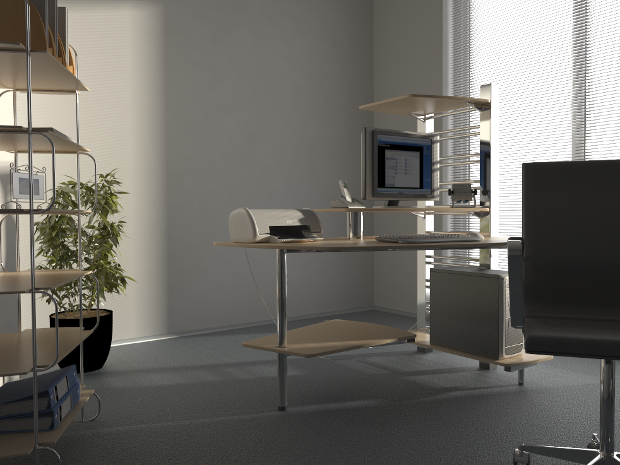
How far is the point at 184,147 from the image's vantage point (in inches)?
157

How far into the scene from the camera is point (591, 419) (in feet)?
7.63

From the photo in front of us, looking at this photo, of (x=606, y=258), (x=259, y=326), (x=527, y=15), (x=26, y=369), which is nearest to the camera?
(x=26, y=369)

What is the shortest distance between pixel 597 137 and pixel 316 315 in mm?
2471

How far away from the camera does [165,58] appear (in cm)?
389

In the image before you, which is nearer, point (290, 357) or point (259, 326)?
point (290, 357)

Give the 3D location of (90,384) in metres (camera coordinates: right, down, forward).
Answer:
(-1.12, 0.77, 2.86)

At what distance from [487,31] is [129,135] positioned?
8.77ft

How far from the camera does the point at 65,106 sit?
138 inches

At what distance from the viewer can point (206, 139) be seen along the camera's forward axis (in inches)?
161

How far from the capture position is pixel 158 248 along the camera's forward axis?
3.89 m

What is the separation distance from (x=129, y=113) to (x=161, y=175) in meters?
0.46

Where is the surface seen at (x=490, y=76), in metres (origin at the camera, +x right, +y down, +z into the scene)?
(1.32, -1.15, 4.10)

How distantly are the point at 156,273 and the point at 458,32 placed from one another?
2.90 m

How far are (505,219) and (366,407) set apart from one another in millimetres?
2246

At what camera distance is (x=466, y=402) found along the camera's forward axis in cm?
255

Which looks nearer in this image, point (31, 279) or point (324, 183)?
point (31, 279)

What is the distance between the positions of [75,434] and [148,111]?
2296 mm

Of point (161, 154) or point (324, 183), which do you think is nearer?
point (161, 154)

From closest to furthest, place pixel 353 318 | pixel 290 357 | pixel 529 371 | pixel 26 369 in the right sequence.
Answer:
pixel 26 369 < pixel 529 371 < pixel 290 357 < pixel 353 318

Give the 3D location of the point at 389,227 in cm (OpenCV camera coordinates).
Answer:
(69, -4, 490)

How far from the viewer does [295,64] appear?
178 inches

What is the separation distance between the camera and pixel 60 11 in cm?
219
